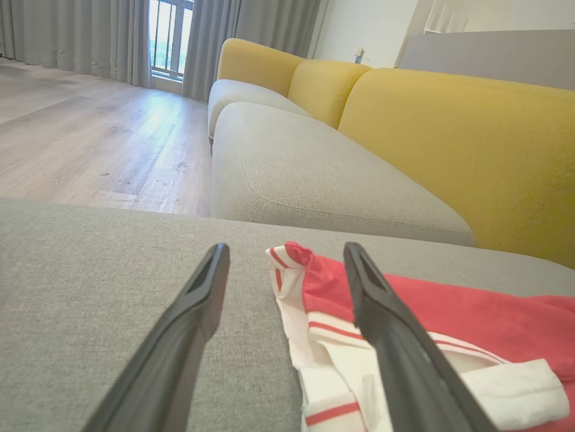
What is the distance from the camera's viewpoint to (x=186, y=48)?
314.5 cm

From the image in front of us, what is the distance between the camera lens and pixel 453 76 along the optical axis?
0.961 m

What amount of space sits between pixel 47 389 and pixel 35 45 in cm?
382.9

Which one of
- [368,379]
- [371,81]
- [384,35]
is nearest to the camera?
[368,379]

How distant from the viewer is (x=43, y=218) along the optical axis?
0.249m

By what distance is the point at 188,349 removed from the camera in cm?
6.6

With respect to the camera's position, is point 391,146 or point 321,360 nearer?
point 321,360

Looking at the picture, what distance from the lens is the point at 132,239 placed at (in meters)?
0.247

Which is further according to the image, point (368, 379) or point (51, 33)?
point (51, 33)

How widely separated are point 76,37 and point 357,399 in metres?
3.822

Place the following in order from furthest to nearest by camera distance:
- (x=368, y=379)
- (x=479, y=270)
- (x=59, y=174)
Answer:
1. (x=59, y=174)
2. (x=479, y=270)
3. (x=368, y=379)

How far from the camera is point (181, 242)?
0.260 m

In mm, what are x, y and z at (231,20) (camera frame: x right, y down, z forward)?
(-568, -1988, 3015)

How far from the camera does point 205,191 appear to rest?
1.255 metres

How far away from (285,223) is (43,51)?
3599 millimetres

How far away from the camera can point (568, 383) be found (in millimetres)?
199

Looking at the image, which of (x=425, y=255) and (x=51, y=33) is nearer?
(x=425, y=255)

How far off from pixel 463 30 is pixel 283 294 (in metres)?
2.012

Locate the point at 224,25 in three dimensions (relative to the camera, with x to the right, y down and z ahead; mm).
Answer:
(-643, -1942, 3028)

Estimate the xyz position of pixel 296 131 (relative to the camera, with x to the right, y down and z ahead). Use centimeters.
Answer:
(2.9, -27.4, 96.5)

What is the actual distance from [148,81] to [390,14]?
8.035ft

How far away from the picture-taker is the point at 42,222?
241mm

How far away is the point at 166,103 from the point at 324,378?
2.944 m
